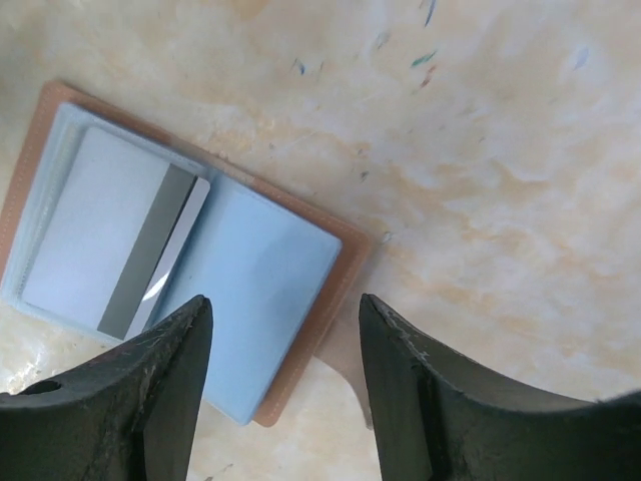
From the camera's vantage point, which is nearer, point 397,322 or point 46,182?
point 397,322

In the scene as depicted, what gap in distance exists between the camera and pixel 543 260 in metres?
0.204

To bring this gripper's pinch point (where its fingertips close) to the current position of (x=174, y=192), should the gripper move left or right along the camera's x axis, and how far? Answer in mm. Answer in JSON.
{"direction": "left", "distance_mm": 50}

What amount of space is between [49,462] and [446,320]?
0.606ft

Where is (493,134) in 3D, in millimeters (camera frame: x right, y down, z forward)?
(75, -46, 192)

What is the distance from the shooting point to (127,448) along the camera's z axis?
0.069 metres

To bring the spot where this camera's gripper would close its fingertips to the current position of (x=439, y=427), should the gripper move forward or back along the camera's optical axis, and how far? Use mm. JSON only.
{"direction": "back", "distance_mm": 78}

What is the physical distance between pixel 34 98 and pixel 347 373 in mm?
195

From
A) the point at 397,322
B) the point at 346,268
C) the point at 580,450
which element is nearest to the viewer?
the point at 580,450

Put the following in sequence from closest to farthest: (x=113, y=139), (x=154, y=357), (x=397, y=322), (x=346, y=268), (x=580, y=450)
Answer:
(x=580, y=450)
(x=154, y=357)
(x=397, y=322)
(x=113, y=139)
(x=346, y=268)

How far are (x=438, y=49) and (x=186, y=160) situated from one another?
11.5 cm

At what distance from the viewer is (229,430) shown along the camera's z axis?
0.224m

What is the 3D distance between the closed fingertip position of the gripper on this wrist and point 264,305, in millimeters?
48

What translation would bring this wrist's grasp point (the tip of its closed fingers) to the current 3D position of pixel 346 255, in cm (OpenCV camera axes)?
(2.4, -1.5, 5.4)

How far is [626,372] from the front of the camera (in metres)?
0.216

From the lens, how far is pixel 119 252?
0.605 ft

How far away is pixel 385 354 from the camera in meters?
0.109

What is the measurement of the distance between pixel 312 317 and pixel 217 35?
0.133 metres

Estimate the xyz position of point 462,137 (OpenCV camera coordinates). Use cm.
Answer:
(6.1, -4.5, 19.2)

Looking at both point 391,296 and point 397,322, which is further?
point 391,296

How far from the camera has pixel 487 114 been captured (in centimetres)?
19.0

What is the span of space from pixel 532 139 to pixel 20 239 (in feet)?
0.757

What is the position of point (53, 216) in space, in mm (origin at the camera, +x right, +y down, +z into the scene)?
(-115, -10, 179)

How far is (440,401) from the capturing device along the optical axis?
2.79 inches

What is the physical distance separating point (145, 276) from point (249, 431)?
0.100 meters

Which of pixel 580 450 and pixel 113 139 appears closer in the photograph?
pixel 580 450

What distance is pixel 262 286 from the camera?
19.3cm
